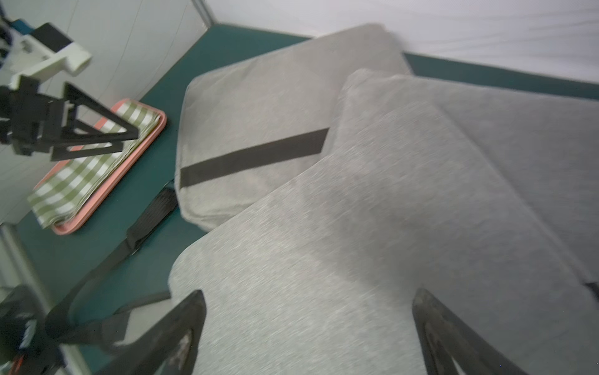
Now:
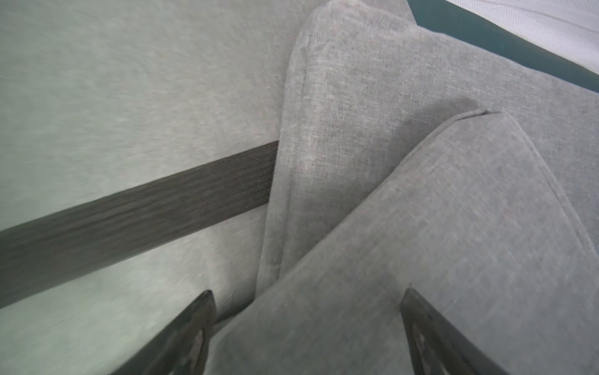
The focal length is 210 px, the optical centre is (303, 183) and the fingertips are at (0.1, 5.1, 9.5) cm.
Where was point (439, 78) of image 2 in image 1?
[405, 94]
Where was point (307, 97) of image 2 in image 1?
[341, 107]
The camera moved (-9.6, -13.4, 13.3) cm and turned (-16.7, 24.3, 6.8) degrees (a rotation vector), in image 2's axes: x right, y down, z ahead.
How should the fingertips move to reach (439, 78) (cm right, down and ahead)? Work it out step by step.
Same point in image 1: (405, 94)
Lens distortion: small
Without the rotation = (405, 94) rotated by (16.7, -24.3, -6.8) degrees = (302, 16)
Disparity in x = 302 - 439 = -137 px
Pixels from centre = 302 - 303 = -1 px
Depth = (focal length × move right - pixels from centre × move ahead) / disparity = (210 × (-9.6) - (-1) × 13.3) / (-137) = (-2016 - (-13.3)) / (-137) = -2002.7 / (-137) = 14.6 cm
Right of the camera ≈ 9.5 cm
Down from the camera ≈ -6.8 cm
Offset = (right, down, depth) - fingertips = (9.5, -6.8, 14.6) - (0.1, 5.1, 9.5) = (9.4, -11.9, 5.1) cm
Is that point where the fingertips would close? no
